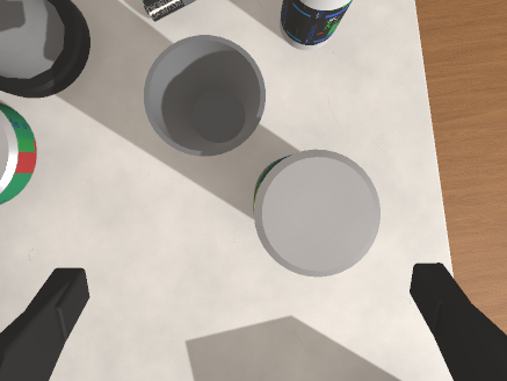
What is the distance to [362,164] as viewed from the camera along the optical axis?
33.2cm

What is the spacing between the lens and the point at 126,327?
0.340 meters

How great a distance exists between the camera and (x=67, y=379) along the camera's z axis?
342 mm

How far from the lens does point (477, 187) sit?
1.066 meters

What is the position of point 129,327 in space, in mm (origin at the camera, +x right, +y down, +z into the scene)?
(-98, 108, 340)

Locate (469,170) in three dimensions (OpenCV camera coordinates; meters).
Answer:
(0.560, -0.055, 1.064)

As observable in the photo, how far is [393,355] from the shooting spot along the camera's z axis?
341 millimetres

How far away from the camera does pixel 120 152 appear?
0.332m

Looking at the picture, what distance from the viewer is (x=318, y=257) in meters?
0.213

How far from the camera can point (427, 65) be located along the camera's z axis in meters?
1.048

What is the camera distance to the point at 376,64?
32.8 centimetres
